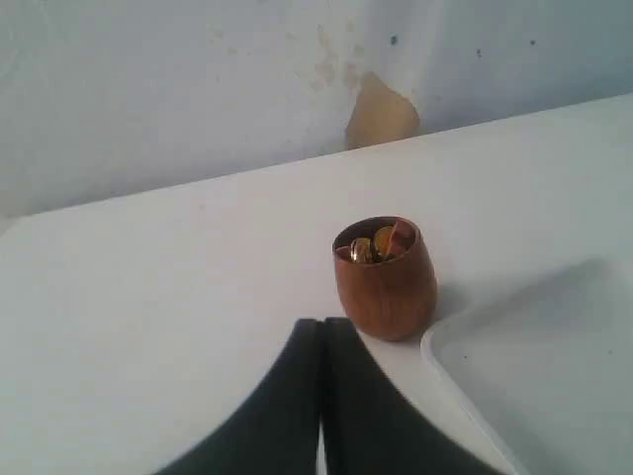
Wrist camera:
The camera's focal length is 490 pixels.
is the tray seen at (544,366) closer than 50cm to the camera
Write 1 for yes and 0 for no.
1
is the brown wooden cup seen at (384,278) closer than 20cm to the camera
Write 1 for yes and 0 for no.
0
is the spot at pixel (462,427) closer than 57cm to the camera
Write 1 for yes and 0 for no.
1
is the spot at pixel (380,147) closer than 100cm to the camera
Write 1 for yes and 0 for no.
1
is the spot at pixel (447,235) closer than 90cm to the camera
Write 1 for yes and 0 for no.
1
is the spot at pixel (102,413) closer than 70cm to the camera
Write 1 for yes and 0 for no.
1
